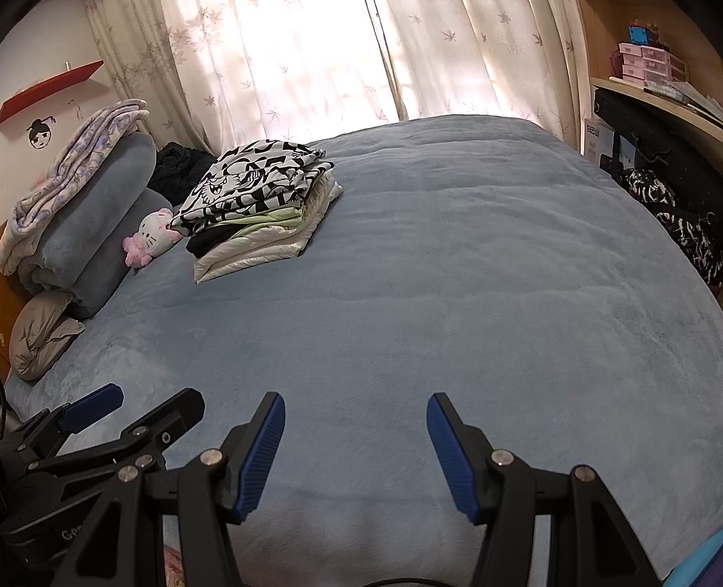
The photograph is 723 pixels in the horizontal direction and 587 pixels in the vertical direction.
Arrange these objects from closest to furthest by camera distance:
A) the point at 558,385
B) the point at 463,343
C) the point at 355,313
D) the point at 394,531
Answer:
the point at 394,531 < the point at 558,385 < the point at 463,343 < the point at 355,313

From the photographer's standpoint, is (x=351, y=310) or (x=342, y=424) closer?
(x=342, y=424)

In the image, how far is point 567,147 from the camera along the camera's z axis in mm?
481

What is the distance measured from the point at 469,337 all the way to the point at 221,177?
497 mm

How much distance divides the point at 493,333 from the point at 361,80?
1248mm

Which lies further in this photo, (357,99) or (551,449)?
(357,99)

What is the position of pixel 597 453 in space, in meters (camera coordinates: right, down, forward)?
(0.144, 0.092, 0.120)

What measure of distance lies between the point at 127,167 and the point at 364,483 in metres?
1.078

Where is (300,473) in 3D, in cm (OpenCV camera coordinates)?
(-4.1, 12.1, 17.4)

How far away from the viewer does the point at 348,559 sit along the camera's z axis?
0.123m

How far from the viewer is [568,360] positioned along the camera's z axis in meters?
0.183

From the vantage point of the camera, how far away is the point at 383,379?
221 millimetres

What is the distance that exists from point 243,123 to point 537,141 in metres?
1.268

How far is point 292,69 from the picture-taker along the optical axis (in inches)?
40.59

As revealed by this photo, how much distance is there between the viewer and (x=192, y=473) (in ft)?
0.194

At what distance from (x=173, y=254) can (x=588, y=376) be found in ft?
2.470

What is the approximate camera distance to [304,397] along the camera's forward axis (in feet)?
0.736

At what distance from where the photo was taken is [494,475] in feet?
0.207

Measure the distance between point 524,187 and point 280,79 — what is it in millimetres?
1210

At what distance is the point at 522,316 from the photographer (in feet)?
0.752

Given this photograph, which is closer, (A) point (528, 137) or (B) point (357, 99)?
(A) point (528, 137)

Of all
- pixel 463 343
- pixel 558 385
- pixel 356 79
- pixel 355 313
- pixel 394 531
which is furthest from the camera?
pixel 356 79

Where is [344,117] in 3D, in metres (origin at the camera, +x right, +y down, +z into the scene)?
(-0.071, -0.781, 1.166)
